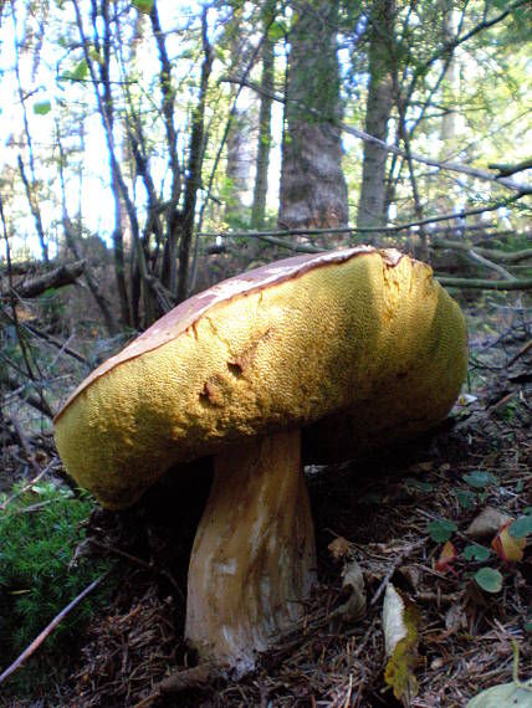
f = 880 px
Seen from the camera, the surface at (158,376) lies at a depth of 35.7 cm.
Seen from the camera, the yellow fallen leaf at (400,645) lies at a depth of 36.1 cm.
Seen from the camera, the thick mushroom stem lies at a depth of 42.9 cm.
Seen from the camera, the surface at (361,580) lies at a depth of 40.8 cm.
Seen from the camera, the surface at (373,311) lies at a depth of 37.7 cm.
